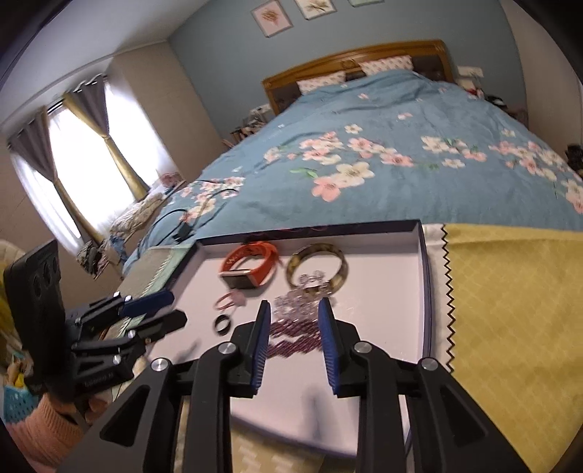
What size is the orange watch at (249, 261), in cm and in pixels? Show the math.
Real size ≈ 6.5 cm
Edge pixels: (232, 288), (263, 241)
Size in pixels = √((263 − 232)² + (288 − 241)²) = 56 px
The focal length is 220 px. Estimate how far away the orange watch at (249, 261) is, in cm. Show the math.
Depth = focal length × real size / size in pixels = 220 × 6.5 / 56 = 25.5 cm
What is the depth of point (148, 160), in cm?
211.5
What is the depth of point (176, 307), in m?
0.273
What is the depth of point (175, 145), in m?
2.067
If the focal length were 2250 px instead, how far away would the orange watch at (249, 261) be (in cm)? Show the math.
Depth = focal length × real size / size in pixels = 2250 × 6.5 / 56 = 261.2 cm
